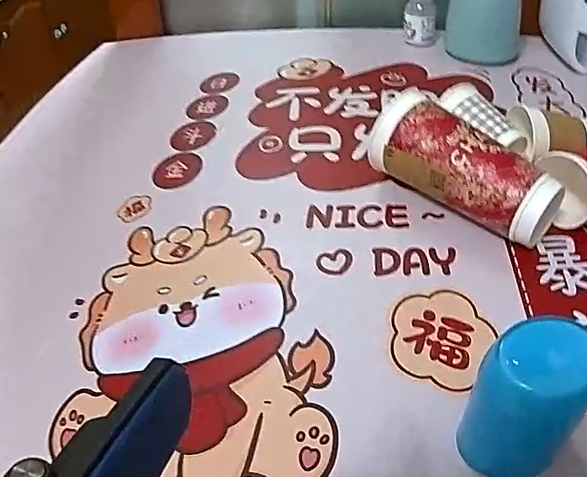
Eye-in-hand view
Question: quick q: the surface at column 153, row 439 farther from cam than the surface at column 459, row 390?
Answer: no

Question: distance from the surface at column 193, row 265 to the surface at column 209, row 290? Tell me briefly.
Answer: Best guess: 3.5 cm.

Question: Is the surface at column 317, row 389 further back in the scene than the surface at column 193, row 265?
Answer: no

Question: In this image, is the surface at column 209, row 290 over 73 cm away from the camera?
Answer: no

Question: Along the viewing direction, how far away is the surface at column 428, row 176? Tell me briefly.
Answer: Maybe 43.9 cm.

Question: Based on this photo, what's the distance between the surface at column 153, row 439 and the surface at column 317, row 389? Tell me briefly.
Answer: I'd say 26.0 cm.

